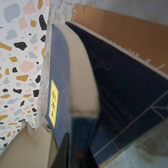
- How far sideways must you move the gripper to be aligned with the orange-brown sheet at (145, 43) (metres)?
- 0.052 metres right, approximately.
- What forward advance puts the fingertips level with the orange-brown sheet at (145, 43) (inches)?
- 0.5 inches or so.
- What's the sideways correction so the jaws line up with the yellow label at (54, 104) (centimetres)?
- It's 3.3 centimetres left.
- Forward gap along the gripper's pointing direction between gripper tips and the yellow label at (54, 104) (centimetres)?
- Around 5.8 centimetres forward.
